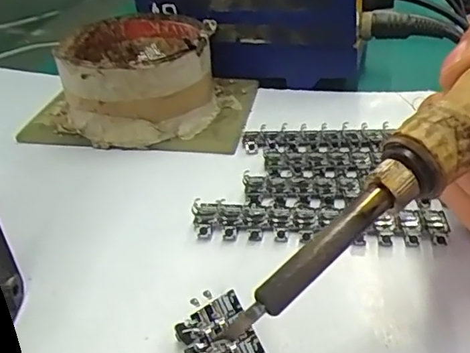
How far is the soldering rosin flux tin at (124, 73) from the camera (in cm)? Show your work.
Opposite edges: (60, 81), (213, 81)
Actual size ≈ 8.8 cm
Size in pixels = 213 − 60 = 153 px
Focal length ≈ 530 px
Depth = focal length × actual size / size in pixels = 530 × 8.8 / 153 = 30.5 cm
